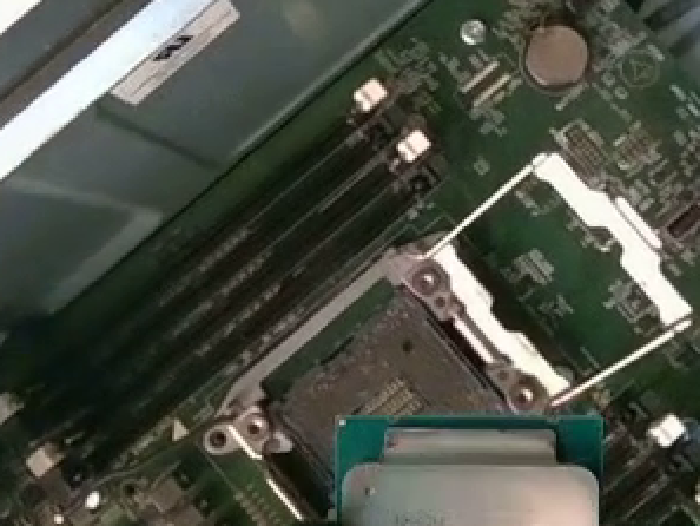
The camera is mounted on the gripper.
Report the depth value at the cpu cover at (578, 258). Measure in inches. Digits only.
11.6
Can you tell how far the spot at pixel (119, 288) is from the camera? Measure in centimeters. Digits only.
30.6
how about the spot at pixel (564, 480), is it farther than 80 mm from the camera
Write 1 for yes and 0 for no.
1
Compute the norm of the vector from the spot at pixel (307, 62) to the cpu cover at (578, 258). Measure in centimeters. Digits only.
10.5
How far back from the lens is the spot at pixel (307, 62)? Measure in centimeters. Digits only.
27.0
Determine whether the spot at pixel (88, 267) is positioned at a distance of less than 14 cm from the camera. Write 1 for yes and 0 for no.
0
